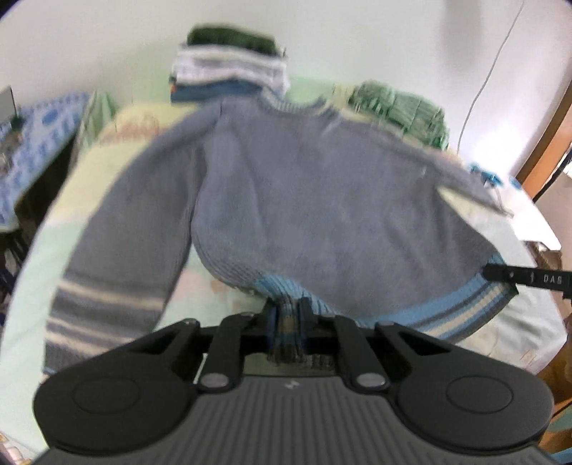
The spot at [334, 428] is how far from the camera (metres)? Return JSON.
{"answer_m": 0.044}
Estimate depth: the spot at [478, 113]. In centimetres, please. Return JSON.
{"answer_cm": 78.2}
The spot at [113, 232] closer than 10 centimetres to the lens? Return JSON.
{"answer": false}
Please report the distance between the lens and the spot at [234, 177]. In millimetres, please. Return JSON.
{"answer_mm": 303}
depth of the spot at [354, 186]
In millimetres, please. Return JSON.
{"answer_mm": 347}
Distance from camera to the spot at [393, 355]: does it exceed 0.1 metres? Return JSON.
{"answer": false}
